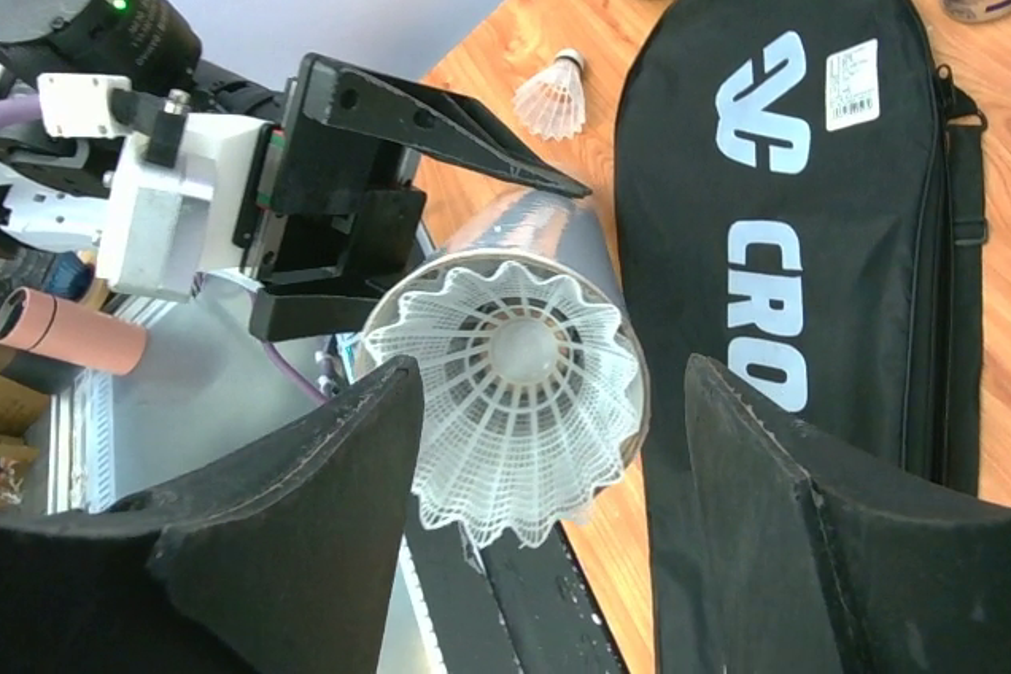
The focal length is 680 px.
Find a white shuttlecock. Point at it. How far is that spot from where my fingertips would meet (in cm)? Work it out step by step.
Where the fingertips would meet: at (527, 371), depth ≈ 14.9 cm
White shuttlecock: at (549, 97), depth ≈ 59.4 cm
Forward = object depth − fingertip depth = 59.4 − 14.9 = 44.5 cm
Right of the fingertips ≈ 0.1 cm
Down from the fingertips ≈ -18.4 cm
Straight-line distance = √(forward² + right² + down²) = √(44.5² + 0.1² + (-18.4)²) = 48.2 cm
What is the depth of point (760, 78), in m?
0.497
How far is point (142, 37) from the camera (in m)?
0.256
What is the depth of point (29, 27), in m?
0.235
